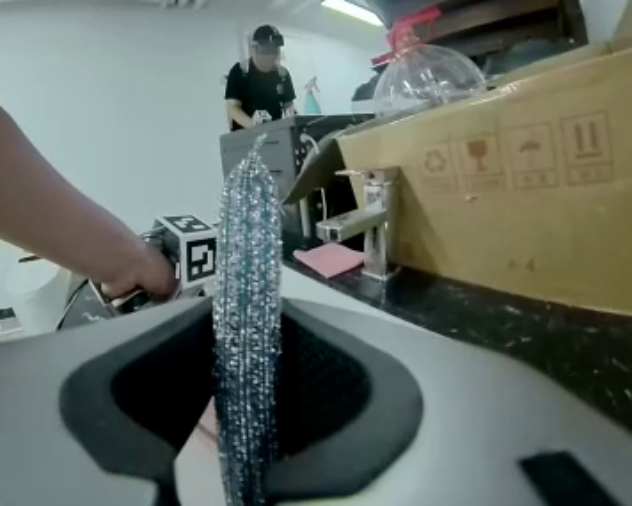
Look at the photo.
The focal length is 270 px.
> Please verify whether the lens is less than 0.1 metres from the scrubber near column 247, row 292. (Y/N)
Y
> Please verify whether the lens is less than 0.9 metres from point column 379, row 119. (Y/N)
Y
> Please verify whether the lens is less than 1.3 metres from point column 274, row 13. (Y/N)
N
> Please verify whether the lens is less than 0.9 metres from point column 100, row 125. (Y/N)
N
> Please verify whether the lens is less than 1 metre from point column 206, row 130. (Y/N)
N
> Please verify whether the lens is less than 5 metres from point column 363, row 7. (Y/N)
Y
